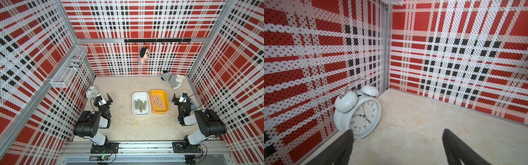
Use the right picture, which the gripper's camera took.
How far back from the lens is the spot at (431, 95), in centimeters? 52.8 cm
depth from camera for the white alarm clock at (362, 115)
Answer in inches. 9.6 in
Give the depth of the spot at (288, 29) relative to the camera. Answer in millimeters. 178 mm
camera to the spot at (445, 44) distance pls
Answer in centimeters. 42.8 cm
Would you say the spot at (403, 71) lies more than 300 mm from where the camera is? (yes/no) yes
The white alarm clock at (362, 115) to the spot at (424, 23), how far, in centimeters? 44.2 cm
